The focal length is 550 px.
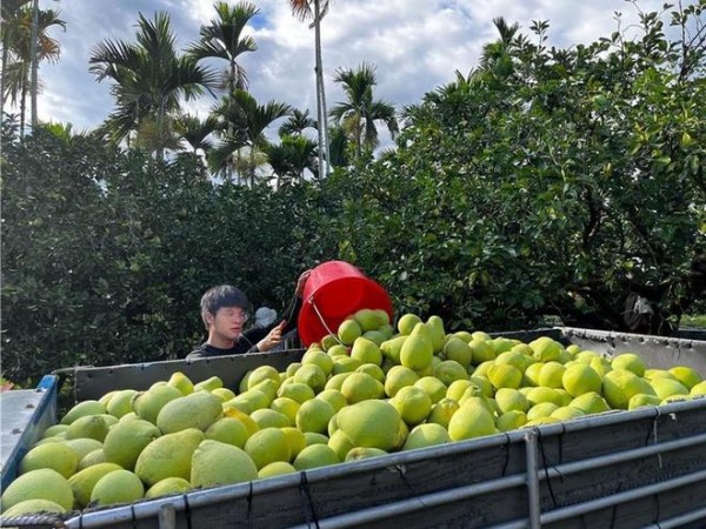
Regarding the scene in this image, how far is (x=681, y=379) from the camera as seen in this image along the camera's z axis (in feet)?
6.95

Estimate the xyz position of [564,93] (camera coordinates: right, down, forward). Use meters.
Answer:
(1.66, -1.34, 4.32)

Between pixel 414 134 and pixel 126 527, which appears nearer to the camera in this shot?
pixel 126 527

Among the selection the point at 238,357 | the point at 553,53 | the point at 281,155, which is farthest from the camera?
the point at 281,155

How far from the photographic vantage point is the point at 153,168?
542 centimetres

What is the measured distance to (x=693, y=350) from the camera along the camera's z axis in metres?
2.56

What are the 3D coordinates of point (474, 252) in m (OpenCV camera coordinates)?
(0.86, -0.09, 3.86)

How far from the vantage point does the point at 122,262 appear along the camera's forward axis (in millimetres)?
4809

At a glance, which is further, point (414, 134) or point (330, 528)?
point (414, 134)

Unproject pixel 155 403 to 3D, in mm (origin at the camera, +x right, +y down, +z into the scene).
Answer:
(-587, 416, 1638)

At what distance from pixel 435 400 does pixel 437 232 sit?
8.86ft

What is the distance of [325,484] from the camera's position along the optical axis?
3.38 feet

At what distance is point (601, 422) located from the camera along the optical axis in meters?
1.32

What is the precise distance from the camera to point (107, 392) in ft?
7.76

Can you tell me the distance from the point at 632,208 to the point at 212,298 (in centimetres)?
291

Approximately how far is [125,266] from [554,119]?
3.78 m

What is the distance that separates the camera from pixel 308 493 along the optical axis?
1.01 m

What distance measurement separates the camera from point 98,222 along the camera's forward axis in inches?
191

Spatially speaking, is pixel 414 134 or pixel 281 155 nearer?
pixel 414 134

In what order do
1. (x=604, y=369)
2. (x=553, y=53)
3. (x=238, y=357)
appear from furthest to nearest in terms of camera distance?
(x=553, y=53), (x=238, y=357), (x=604, y=369)

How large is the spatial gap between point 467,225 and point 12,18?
14203 mm

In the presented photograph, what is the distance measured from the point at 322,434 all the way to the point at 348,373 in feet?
1.53

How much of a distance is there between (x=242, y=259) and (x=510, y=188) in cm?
302
